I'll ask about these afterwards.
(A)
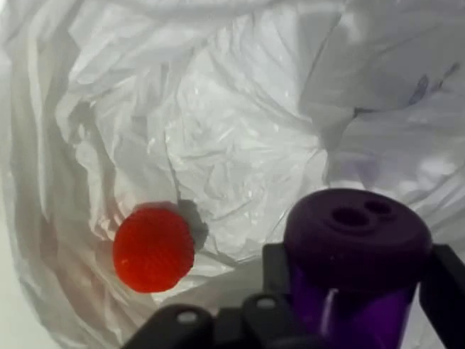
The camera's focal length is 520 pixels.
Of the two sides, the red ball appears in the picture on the left.
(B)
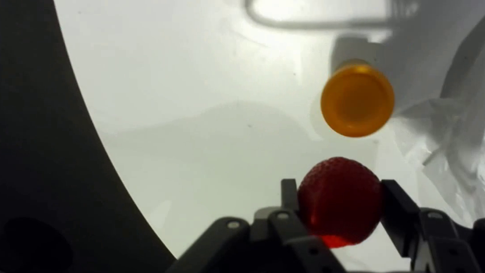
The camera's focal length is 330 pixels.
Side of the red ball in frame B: right.
